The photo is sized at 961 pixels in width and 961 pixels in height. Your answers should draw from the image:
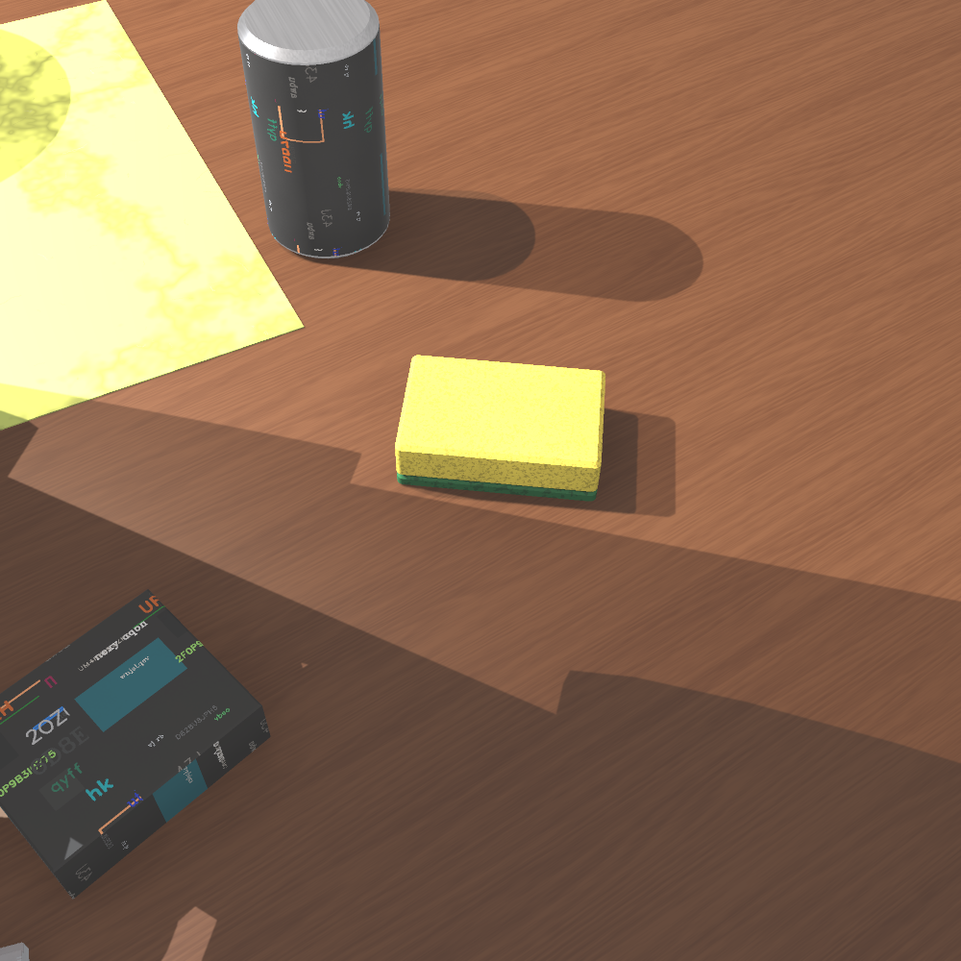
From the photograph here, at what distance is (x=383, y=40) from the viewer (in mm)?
756

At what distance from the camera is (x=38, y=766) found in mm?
415

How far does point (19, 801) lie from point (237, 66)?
0.495 metres

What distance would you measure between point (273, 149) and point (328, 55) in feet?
0.202

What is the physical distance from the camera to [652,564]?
19.89 inches

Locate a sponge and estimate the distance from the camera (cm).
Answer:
(502, 428), 51.7 cm

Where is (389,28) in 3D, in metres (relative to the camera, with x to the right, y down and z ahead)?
(-0.059, -0.294, 0.765)

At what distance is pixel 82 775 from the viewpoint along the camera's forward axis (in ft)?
1.354

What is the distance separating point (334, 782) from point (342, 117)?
30.8cm

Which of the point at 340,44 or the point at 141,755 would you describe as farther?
the point at 340,44

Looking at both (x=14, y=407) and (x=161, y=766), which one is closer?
(x=161, y=766)

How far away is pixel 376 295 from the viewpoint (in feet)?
1.992

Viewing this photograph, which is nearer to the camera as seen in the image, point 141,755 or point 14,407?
point 141,755

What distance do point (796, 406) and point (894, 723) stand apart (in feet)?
0.547

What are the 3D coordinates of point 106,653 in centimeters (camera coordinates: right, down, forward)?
(-14.1, 6.5, 44.3)

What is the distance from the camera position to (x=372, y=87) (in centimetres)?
55.9

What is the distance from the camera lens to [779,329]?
23.49 inches

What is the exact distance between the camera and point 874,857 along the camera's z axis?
1.400 ft
